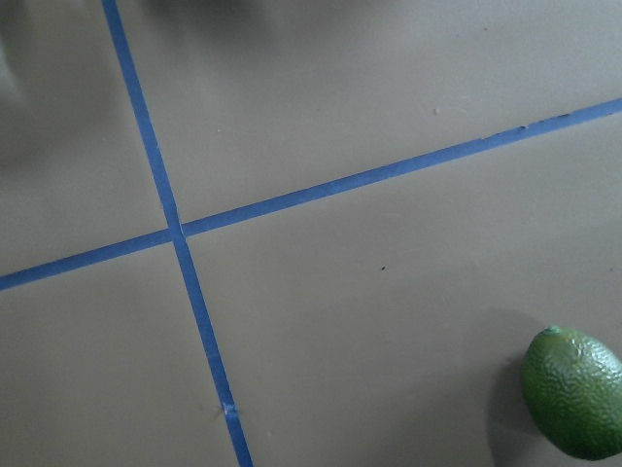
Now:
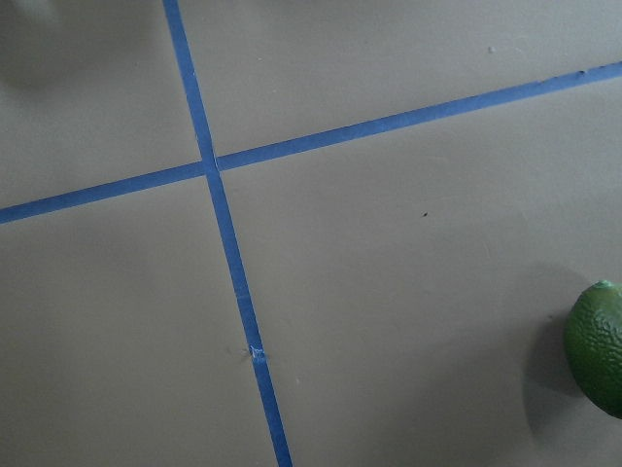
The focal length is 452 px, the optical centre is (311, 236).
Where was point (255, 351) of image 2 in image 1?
[227, 408]
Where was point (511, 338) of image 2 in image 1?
[472, 382]
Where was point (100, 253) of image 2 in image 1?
[74, 321]
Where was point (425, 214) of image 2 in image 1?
[382, 268]
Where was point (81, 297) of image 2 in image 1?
[57, 364]
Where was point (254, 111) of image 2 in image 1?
[216, 179]
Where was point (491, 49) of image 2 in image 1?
[436, 110]
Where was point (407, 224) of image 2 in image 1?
[366, 278]
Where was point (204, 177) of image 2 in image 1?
[171, 243]
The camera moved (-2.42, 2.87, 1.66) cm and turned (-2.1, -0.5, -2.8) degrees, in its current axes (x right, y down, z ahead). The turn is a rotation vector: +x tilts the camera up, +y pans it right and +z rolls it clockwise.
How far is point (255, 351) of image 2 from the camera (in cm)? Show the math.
In image 1: (227, 408)
Lens distortion: small
Corrected for the turn = (227, 408) rotated by (2.1, 0.5, 2.8) degrees = (224, 385)
Disparity in y = 385 - 351 = 34 px
Pixels from centre = 385 - 236 = 149 px
Depth = (focal length × move down - pixels from centre × move ahead) / disparity = (452 × 2.87 - 149 × 1.66) / 34 = (1297.24 - 247.34) / 34 = 1049.9 / 34 = 30.9 cm
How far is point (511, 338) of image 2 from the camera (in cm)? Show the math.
In image 1: (472, 382)
Lens distortion: small
Corrected for the turn = (472, 382) rotated by (2.1, 0.5, 2.8) degrees = (468, 372)
Disparity in x = 468 - 511 = -43 px
Pixels from centre = 468 - 311 = 157 px
Depth = (focal length × move right - pixels from centre × move ahead) / disparity = (452 × (-2.42) - 157 × 1.66) / (-43) = (-1093.84 - 260.62) / (-43) = -1354.46 / (-43) = 31.5 cm
